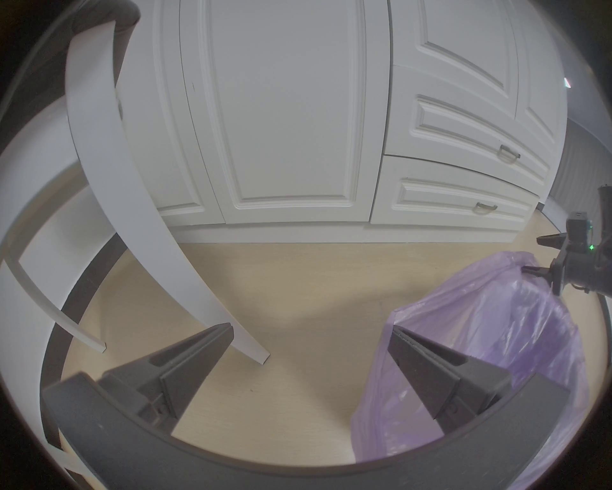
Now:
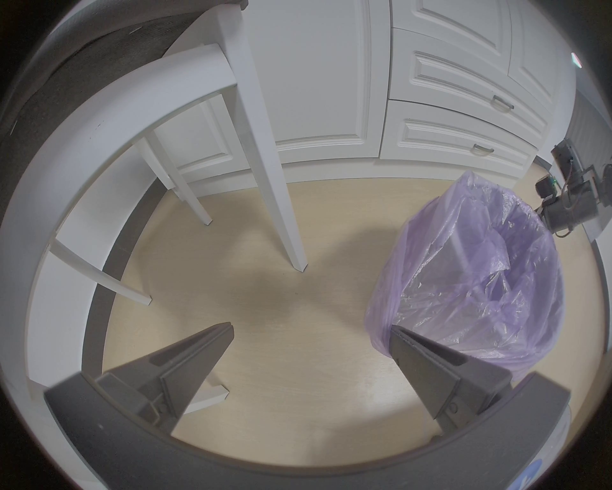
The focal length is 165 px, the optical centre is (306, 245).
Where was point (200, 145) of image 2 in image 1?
[173, 190]
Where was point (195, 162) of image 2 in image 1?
[168, 208]
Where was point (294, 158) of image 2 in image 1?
[271, 218]
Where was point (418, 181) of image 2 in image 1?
[413, 246]
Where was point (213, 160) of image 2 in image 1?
[186, 209]
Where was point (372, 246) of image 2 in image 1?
[353, 335]
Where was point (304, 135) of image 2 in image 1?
[283, 193]
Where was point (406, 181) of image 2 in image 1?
[400, 246]
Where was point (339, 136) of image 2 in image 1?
[324, 197]
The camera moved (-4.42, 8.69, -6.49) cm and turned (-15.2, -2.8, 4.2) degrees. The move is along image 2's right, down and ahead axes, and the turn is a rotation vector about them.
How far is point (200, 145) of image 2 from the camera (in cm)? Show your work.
In image 1: (173, 190)
Lens distortion: too large to triangulate
Estimated depth ≈ 40.7 cm
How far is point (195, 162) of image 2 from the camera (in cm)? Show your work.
In image 1: (168, 208)
Lens distortion: too large to triangulate
Estimated depth ≈ 46.1 cm
